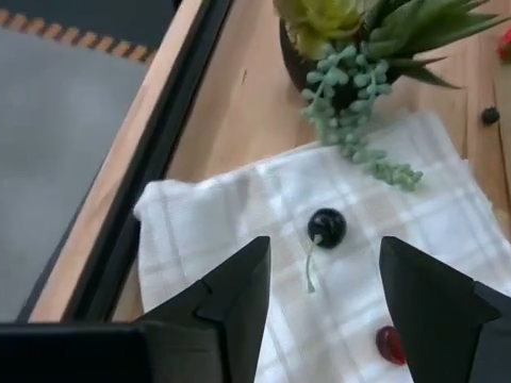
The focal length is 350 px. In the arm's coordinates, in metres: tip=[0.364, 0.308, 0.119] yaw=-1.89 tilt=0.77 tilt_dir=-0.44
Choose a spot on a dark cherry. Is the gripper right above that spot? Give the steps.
Dark cherry: pixel (327, 226)
Going straight down, the gripper lands at: (298, 297)
Gap right in the image ≈ 0.016 m
Gap up in the image ≈ 0.040 m
Image right, in the arm's axes = (cos(yaw), sin(yaw)) = (cos(-1.89), sin(-1.89)) = (-0.314, -0.949)
Image up, in the arm's axes = (-sin(yaw), cos(yaw)) = (0.949, -0.314)
Move = gap right × image right + gap up × image up = 0.016 × (-0.314, -0.949) + 0.040 × (0.949, -0.314) = (0.033, -0.028) m
New position = tip + move = (0.364, 0.308) + (0.033, -0.028) = (0.397, 0.280) m
Length of the move = √(0.033² + (-0.028)²) = 0.043 m
Lined up (within 0.02 m)? 0.043 ≥ 0.02, so no
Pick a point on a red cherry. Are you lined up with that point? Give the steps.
Red cherry: pixel (389, 343)
Going straight down, the gripper lands at: (298, 297)
Gap right in the image ≈ 0.052 m
Gap up in the image ≈ -0.026 m
Image right, in the arm's axes = (cos(yaw), sin(yaw)) = (cos(-1.89), sin(-1.89)) = (-0.314, -0.949)
Image up, in the arm's axes = (-sin(yaw), cos(yaw)) = (0.949, -0.314)
Move = gap right × image right + gap up × image up = 0.052 × (-0.314, -0.949) + (-0.026) × (0.949, -0.314) = (-0.041, -0.041) m
New position = tip + move = (0.364, 0.308) + (-0.041, -0.041) = (0.323, 0.267) m
Length of the move = √((-0.041)² + (-0.041)²) = 0.058 m
Lined up (within 0.02 m)? 0.058 ≥ 0.02, so no
